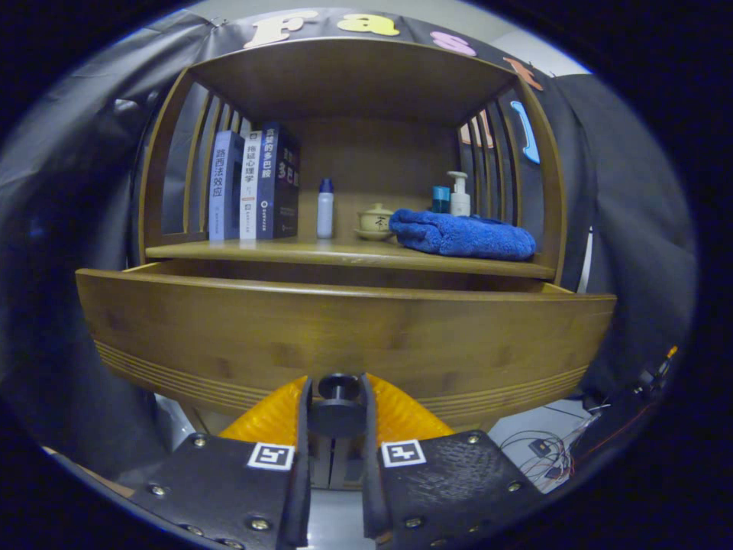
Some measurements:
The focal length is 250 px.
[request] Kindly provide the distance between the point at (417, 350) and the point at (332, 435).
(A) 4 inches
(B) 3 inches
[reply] (B) 3 inches
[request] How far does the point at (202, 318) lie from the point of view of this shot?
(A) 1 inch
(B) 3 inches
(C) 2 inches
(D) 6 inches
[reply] (D) 6 inches
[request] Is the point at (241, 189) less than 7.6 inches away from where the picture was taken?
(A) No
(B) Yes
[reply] (A) No
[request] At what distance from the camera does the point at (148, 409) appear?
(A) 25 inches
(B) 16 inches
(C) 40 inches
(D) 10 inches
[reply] (B) 16 inches
